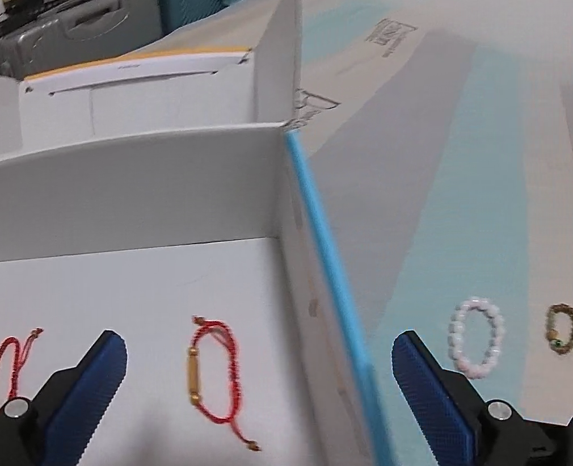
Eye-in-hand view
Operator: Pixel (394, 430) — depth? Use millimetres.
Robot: That's 214 millimetres.
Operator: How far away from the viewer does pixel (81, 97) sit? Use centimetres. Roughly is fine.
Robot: Around 39 centimetres.
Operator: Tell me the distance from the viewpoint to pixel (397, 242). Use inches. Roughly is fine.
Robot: Around 13 inches.
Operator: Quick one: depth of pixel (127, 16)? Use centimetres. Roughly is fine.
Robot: Close to 69 centimetres.
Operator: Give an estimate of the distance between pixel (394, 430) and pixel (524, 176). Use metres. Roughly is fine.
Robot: Roughly 0.46 metres.
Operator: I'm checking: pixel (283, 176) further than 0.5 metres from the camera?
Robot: no
